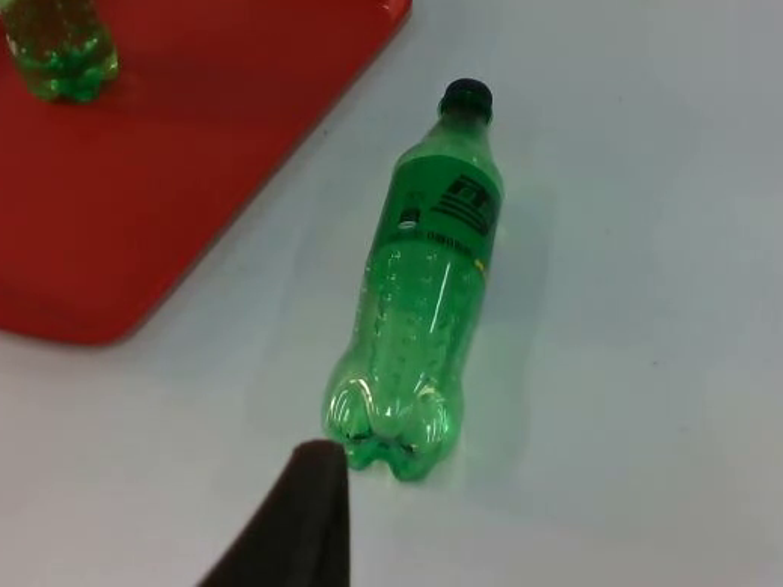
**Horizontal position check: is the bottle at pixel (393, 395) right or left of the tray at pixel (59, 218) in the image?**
Right

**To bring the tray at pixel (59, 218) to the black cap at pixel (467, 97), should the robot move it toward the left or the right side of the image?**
Right

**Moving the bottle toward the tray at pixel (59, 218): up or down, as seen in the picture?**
Up

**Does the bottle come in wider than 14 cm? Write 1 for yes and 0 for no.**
0

